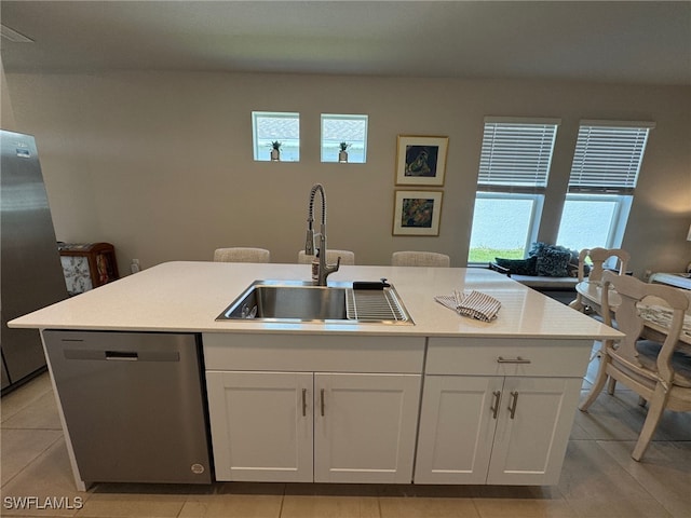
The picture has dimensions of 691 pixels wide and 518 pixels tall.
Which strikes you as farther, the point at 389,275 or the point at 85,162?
the point at 85,162

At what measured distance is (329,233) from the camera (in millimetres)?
3473

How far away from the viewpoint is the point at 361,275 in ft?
6.03

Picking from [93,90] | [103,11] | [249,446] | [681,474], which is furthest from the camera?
[93,90]

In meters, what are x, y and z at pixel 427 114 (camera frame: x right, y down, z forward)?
(0.91, -1.62, 3.18)

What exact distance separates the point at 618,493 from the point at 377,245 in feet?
8.82

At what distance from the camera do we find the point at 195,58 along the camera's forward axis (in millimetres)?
2703

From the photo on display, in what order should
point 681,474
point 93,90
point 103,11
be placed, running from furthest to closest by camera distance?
point 93,90
point 103,11
point 681,474

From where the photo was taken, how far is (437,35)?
7.14 feet

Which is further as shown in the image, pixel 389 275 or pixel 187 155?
pixel 187 155

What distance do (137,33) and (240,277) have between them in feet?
7.31

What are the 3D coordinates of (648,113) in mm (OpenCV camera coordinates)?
(3418, -1639, 3199)

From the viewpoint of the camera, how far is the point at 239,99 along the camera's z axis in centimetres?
311

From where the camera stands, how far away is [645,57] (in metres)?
2.46

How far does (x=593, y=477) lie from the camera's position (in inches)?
57.8

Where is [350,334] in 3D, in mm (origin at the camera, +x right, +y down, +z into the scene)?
(19, 292, 1104)

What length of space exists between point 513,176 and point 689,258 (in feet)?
8.08

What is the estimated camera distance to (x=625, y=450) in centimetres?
164

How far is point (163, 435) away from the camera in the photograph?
123 cm

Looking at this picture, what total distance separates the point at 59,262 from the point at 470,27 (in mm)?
3605

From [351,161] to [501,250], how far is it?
7.32ft

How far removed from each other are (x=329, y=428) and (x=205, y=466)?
590 millimetres

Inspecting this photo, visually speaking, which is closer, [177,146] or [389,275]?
[389,275]
